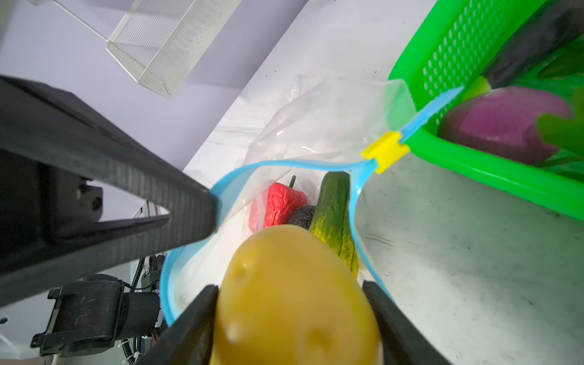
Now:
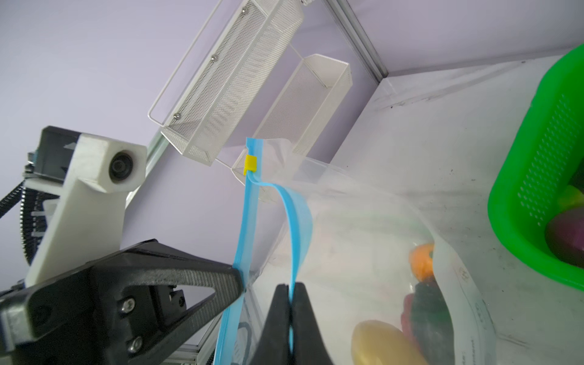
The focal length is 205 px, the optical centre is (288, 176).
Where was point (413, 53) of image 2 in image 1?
out of view
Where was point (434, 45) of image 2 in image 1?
out of view
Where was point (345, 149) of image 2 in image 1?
[277, 51]
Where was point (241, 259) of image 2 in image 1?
moved
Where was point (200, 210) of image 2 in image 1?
hidden
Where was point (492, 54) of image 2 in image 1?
out of view
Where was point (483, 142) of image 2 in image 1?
hidden
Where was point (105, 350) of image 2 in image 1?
moved
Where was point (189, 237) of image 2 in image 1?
hidden
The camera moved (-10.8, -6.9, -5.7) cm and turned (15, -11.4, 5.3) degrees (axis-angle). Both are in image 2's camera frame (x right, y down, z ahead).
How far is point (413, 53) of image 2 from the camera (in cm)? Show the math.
In image 1: out of view, so can't triangulate
Depth ≈ 52.6 cm
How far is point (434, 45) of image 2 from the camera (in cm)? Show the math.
In image 1: out of view, so can't triangulate
Depth ≈ 47.3 cm
